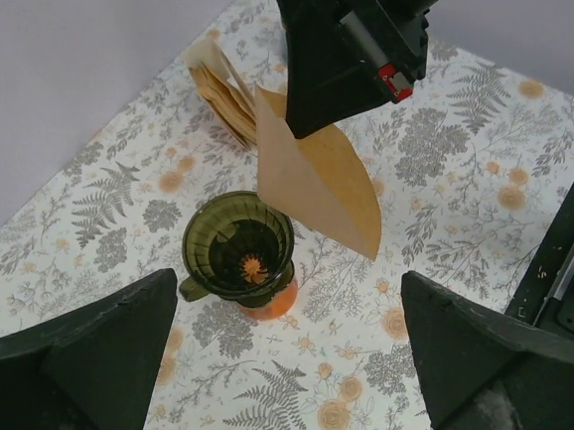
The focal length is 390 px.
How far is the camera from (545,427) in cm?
6.4

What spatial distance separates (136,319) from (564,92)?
2.538 feet

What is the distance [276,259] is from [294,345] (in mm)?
178

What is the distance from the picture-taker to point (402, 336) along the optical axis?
0.508 meters

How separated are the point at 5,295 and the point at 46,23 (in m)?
0.397

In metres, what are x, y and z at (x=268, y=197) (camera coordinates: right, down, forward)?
(-0.015, -0.014, 0.313)

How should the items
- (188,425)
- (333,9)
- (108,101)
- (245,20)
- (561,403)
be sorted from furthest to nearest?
(245,20)
(108,101)
(188,425)
(333,9)
(561,403)

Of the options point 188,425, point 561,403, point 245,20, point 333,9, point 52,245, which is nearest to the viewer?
point 561,403

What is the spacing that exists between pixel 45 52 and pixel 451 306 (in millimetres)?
643

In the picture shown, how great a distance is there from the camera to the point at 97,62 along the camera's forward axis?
0.625 m

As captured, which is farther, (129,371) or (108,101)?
(108,101)

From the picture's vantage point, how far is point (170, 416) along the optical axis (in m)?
0.491

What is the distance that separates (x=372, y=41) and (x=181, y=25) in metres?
0.656

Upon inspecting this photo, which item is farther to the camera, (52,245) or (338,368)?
(52,245)

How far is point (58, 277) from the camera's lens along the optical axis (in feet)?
1.915

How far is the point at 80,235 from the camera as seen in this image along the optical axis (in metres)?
0.610

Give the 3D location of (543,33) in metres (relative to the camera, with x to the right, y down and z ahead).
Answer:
(0.415, -0.294, 0.624)

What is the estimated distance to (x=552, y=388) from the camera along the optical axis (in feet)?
0.201

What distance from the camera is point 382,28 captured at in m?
0.169

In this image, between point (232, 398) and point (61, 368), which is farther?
point (232, 398)

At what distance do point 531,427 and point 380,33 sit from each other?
6.17 inches

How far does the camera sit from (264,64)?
0.724 meters

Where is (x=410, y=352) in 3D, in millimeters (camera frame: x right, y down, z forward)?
(163, 180, 499)
